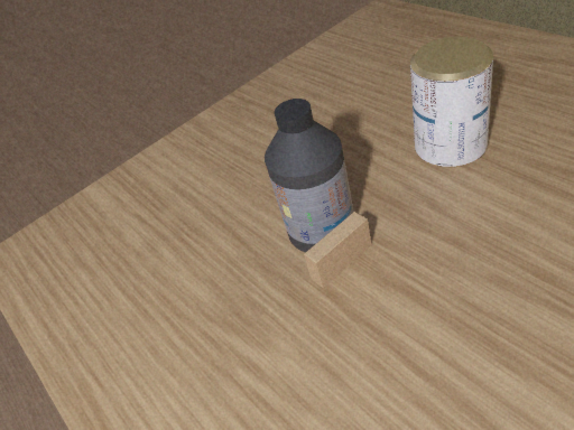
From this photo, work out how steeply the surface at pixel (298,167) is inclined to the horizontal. ~53 deg.
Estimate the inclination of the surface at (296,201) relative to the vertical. ~0 deg.
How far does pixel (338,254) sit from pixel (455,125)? ~17.1 cm.
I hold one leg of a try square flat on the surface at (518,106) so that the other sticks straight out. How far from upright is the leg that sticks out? ~0 deg.
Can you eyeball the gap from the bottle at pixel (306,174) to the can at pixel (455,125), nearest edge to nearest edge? ~9.9 cm.
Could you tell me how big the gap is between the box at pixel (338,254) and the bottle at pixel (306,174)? ~0.5 cm.
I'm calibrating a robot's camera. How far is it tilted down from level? ~44 deg.
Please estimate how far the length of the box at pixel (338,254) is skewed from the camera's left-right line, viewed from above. ~42 deg.
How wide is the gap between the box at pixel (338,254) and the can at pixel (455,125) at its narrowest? ~11.9 cm.
